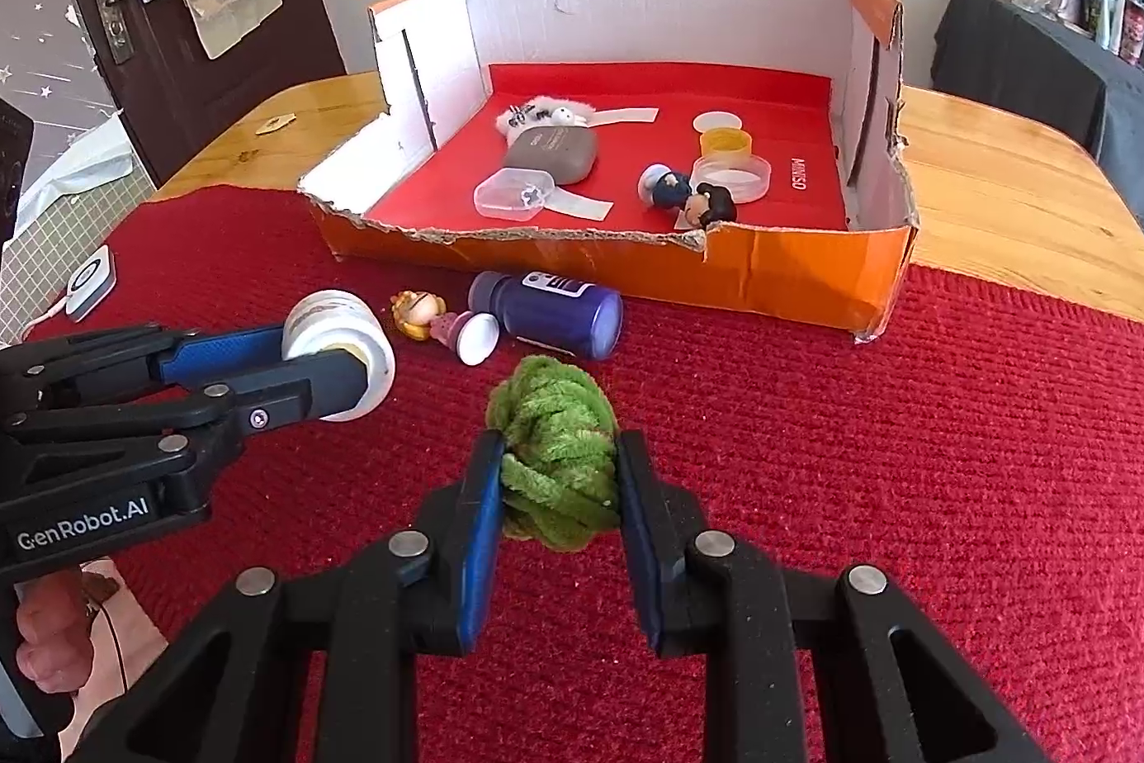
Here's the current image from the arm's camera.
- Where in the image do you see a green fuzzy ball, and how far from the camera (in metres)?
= (555, 455), 0.104 metres
